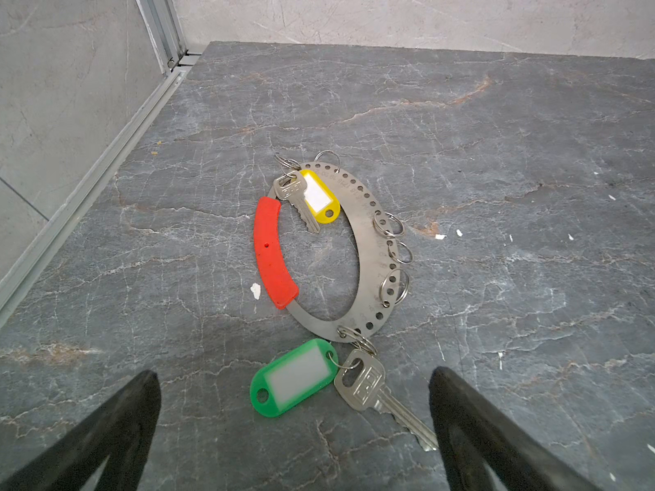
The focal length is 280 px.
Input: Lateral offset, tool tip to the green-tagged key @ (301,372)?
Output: right 0.5 centimeters
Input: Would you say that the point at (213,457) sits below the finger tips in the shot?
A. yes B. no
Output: A
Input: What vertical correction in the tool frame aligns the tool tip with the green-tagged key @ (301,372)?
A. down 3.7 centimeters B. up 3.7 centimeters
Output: A
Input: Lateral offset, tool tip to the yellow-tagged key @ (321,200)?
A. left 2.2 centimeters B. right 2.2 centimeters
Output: B
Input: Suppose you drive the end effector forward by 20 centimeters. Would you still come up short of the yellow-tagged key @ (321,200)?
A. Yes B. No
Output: B
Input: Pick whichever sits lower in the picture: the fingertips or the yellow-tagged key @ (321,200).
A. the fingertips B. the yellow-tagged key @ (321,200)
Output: A
